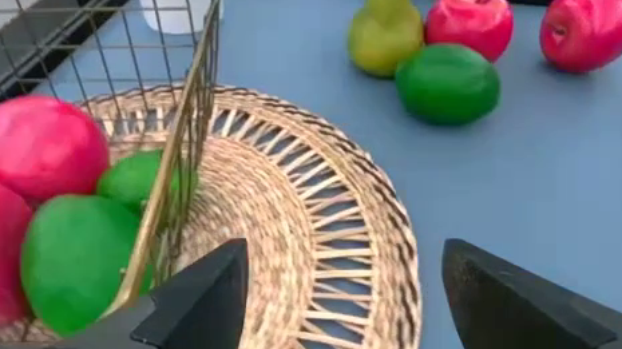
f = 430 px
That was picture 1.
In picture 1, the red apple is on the right.
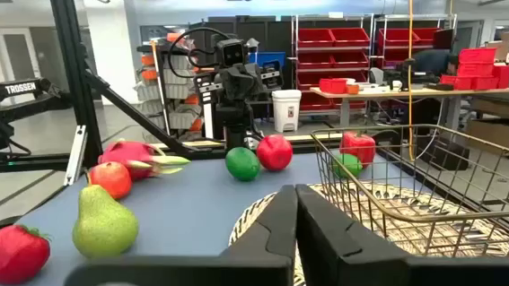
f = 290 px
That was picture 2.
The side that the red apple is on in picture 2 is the left.
